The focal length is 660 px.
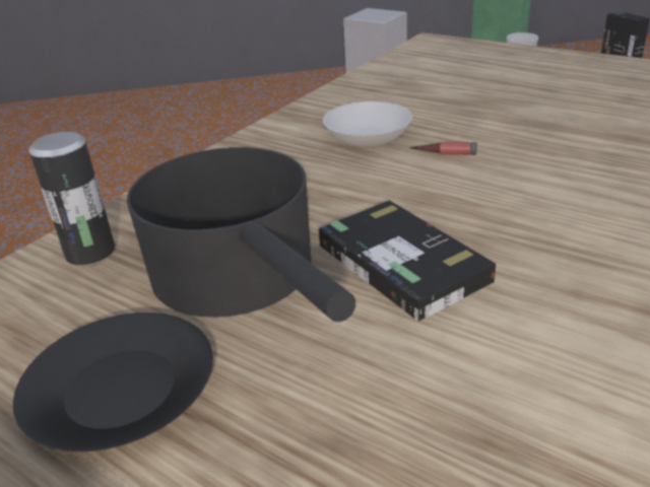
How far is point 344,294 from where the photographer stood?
424 mm

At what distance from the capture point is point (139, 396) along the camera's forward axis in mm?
525

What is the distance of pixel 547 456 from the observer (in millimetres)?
456

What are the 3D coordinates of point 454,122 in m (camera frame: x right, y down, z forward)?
(0.187, -0.176, 0.955)

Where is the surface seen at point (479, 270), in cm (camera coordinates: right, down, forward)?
(14.2, 2.5, 60.5)

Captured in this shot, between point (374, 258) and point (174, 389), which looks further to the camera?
point (374, 258)

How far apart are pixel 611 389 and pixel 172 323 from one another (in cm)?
36.4

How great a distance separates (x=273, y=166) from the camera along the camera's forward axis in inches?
27.18

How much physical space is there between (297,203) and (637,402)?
31.9 cm

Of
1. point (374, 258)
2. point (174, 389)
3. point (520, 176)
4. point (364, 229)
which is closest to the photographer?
point (174, 389)

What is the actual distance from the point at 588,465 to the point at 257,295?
0.306m

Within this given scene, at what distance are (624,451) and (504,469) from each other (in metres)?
0.085

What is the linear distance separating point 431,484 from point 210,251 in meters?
0.262

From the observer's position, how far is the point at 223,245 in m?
0.566

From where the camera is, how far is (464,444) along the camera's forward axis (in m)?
0.469

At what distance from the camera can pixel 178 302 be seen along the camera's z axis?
613 millimetres

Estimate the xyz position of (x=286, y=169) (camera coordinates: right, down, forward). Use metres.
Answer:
(-0.039, -0.076, 0.677)

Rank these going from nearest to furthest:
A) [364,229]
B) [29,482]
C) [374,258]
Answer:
[29,482] < [374,258] < [364,229]

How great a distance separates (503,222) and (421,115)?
1.057ft

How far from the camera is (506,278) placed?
630 mm

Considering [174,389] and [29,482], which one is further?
[174,389]

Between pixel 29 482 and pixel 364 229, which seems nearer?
pixel 29 482

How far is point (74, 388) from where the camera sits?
53.8 centimetres
